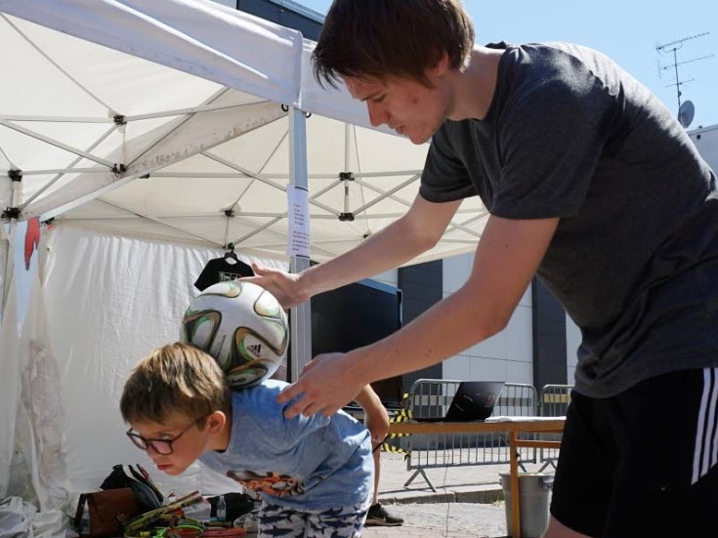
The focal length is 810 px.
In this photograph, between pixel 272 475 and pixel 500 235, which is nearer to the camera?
pixel 500 235

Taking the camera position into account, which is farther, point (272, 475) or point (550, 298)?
point (550, 298)

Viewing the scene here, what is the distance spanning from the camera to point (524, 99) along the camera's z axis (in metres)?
1.53

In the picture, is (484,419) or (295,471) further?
(484,419)

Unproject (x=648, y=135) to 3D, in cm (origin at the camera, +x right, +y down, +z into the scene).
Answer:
(59, -27, 162)

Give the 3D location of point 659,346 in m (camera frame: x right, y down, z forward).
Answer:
(0.61, 0.16, 1.61)

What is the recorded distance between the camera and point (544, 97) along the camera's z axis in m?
1.51

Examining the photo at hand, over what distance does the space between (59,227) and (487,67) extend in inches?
290

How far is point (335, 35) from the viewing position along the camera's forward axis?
5.26 feet

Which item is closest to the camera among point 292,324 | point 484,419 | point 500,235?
point 500,235

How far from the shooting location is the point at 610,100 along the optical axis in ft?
5.12

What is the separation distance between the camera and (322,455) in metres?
2.52

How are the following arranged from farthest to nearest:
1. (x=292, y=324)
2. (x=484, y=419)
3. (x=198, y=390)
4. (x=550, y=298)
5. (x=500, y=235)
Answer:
(x=550, y=298) → (x=484, y=419) → (x=292, y=324) → (x=198, y=390) → (x=500, y=235)

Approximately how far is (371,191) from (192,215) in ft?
6.44

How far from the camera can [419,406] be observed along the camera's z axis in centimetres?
1256

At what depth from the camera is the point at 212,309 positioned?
2335 mm

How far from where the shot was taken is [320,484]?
2559 millimetres

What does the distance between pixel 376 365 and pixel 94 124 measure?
6316mm

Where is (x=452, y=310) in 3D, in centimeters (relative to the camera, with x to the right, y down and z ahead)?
(17, 8, 149)

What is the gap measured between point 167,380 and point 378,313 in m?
6.39

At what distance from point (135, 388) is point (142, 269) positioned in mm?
6612

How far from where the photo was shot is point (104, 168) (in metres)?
6.89

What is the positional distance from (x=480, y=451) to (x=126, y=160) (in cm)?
1027
